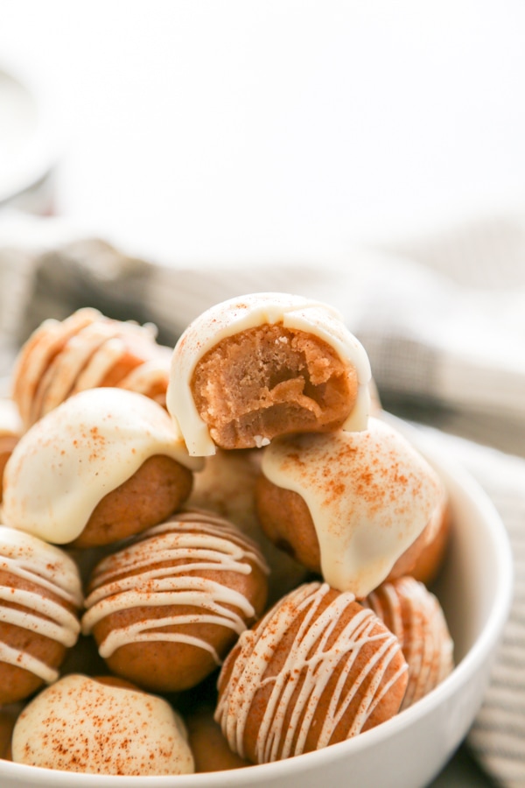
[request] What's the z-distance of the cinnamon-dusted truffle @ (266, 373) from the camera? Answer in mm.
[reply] 229 mm
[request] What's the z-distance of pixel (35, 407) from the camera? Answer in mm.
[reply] 273 mm
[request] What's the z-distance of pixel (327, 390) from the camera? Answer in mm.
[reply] 231 mm
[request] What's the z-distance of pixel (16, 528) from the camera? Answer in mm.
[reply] 244 mm
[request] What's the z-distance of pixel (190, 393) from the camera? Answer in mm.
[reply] 229 mm
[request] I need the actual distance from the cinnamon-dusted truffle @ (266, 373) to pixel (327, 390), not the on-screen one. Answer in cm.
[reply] 1.1 cm
